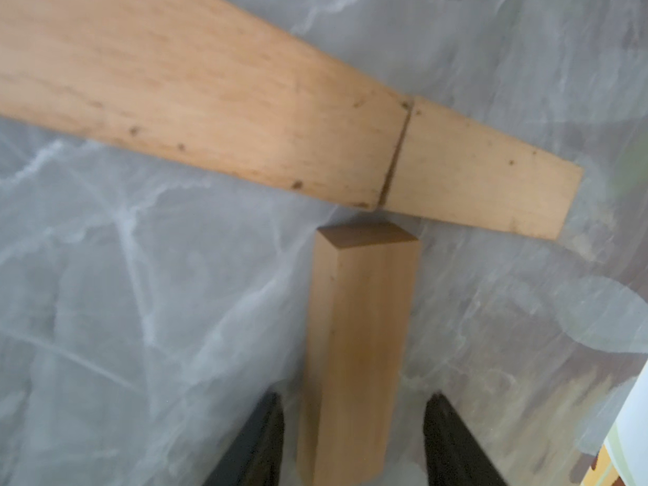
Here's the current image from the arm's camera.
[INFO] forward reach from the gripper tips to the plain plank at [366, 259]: 7 mm
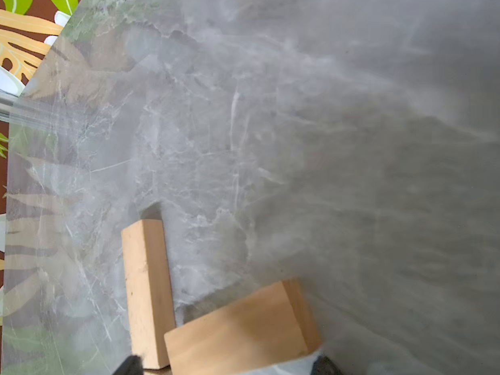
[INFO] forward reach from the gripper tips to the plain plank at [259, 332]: 11 mm
